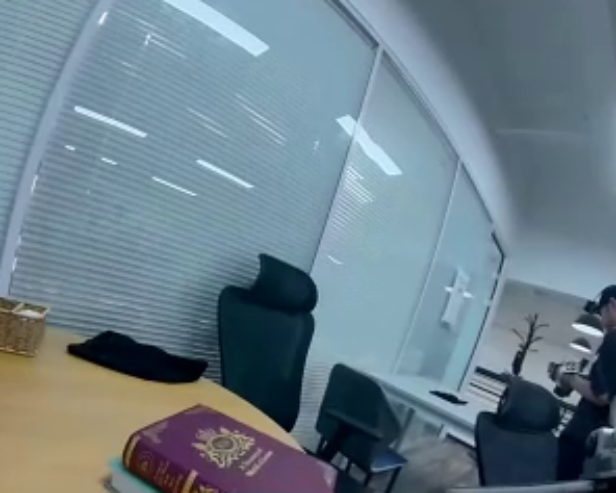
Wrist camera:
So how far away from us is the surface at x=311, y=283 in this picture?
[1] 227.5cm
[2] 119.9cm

2

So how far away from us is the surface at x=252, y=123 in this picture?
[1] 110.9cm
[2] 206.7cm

1

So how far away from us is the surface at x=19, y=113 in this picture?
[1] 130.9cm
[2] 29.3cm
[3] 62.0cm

3

